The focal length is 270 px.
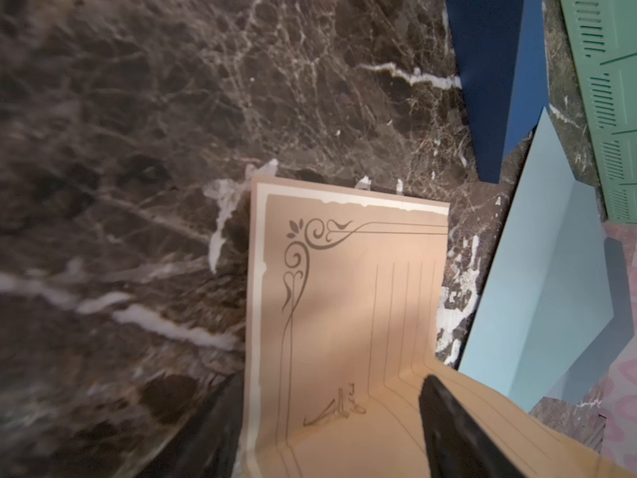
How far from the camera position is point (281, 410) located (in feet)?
0.350

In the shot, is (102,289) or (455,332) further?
(455,332)

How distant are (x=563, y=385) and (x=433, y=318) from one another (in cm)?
33.7

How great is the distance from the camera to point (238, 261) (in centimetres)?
9.6

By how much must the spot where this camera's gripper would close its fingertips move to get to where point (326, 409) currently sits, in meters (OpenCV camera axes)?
(-0.002, 0.020, 0.023)

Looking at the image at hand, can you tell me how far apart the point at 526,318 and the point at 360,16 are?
0.881 ft

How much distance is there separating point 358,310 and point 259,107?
0.089 metres

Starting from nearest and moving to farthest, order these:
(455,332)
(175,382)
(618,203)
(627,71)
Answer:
(175,382)
(455,332)
(627,71)
(618,203)

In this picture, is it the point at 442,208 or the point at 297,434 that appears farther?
the point at 442,208

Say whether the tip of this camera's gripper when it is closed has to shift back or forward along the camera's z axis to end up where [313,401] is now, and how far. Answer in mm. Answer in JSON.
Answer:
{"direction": "forward", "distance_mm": 19}

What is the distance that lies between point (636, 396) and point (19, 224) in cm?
92.0

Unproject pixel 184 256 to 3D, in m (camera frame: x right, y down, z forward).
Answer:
(-0.042, 0.005, 0.088)

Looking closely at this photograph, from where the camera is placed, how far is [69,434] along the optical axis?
3.11 inches

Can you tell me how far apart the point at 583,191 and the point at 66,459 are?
0.389m

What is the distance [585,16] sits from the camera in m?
0.189

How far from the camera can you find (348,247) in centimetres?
11.8

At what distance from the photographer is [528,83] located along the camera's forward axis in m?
0.181

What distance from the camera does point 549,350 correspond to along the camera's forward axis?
237 mm

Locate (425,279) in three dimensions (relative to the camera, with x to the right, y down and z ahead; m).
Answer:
(0.062, 0.022, 0.151)

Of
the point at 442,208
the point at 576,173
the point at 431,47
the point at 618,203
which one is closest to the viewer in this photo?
the point at 431,47

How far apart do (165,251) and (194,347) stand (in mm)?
32

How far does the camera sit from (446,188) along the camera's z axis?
0.152 m

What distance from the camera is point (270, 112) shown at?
0.095m

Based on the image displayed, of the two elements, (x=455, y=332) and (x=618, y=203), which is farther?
(x=618, y=203)

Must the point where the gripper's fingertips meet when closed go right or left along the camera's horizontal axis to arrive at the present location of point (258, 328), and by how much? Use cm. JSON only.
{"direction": "left", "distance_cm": 2.7}

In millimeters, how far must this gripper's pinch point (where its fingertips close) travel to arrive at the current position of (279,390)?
23

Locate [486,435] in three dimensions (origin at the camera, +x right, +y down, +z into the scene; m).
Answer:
(0.043, 0.047, 0.066)
